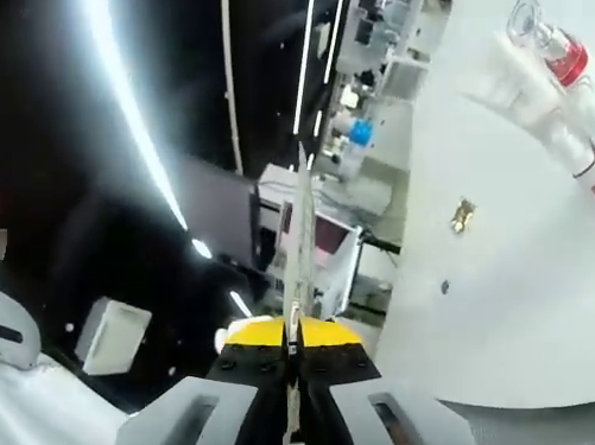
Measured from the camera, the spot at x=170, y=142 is 248.7 centimeters away.
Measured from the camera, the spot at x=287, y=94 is 443.5 centimeters away.
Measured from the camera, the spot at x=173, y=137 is 249.7 centimeters away.
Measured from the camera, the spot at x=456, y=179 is 46.1 centimeters away.
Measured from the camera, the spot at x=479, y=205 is 34.7 centimeters away.
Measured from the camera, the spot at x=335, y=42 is 404.3 centimeters away.
